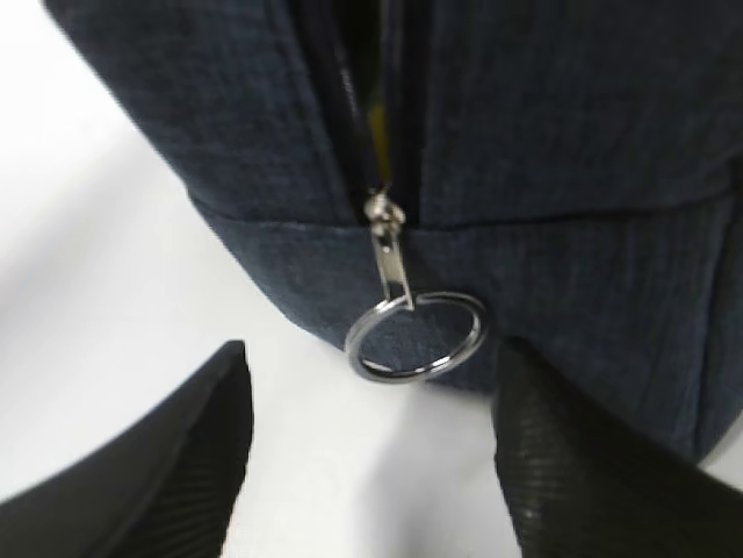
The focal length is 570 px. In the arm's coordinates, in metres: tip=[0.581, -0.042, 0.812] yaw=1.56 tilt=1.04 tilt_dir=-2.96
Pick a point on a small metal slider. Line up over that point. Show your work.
Small metal slider: at (380, 214)
Where the gripper would land: (426, 446)
Offset right in the picture ≈ 0.014 m (as if seen from straight overhead; perspective puts the point's pixel left of the landing spot)
Offset up in the picture ≈ 0.015 m
Picture right, in the arm's axes = (cos(yaw), sin(yaw)) = (cos(1.56), sin(1.56)) = (0.011, 1.000)
Picture up, in the arm's axes = (-sin(yaw), cos(yaw)) = (-1.000, 0.011)
Move = offset right × picture right + offset up × picture up = 0.014 × (0.011, 1.000) + 0.015 × (-1.000, 0.011) = (-0.015, 0.014) m
Goal = tip + move = (0.581, -0.042) + (-0.015, 0.014) = (0.566, -0.028) m
Length of the move = √((-0.015)² + 0.014²) = 0.021 m
Lined up before the move (within 0.02 m)? 0.021 ≥ 0.02, so no
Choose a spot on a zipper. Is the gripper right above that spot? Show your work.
Zipper: at (354, 105)
Where the gripper would land: (426, 446)
Offset right in the picture ≈ 0.016 m (as if seen from straight overhead; perspective puts the point's pixel left of the landing spot)
Offset up in the picture ≈ 0.019 m
Picture right, in the arm's axes = (cos(yaw), sin(yaw)) = (cos(1.56), sin(1.56)) = (0.011, 1.000)
Picture up, in the arm's axes = (-sin(yaw), cos(yaw)) = (-1.000, 0.011)
Move = offset right × picture right + offset up × picture up = 0.016 × (0.011, 1.000) + 0.019 × (-1.000, 0.011) = (-0.019, 0.016) m
Goal = tip + move = (0.581, -0.042) + (-0.019, 0.016) = (0.562, -0.026) m
Length of the move = √((-0.019)² + 0.016²) = 0.025 m
Lined up (within 0.02 m)? 0.025 ≥ 0.02, so no
